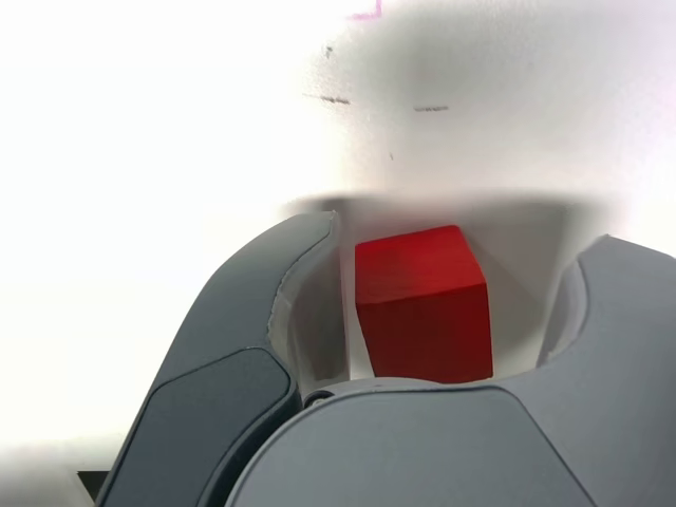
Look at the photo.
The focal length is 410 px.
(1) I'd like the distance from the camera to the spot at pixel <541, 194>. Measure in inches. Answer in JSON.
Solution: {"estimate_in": 5.8}
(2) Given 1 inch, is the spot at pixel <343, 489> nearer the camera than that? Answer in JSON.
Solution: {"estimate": false}
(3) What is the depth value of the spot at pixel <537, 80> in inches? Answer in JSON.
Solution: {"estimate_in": 5.1}
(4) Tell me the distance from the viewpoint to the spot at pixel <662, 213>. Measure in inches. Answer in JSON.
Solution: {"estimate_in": 5.9}
